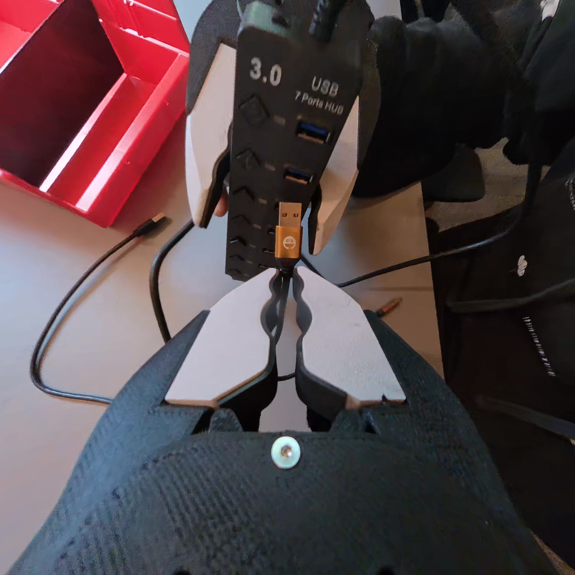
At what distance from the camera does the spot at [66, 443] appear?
223 mm
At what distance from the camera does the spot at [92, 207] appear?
212 mm
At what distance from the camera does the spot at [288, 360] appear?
250 mm
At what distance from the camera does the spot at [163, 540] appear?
39 mm
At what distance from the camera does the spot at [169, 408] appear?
61 mm
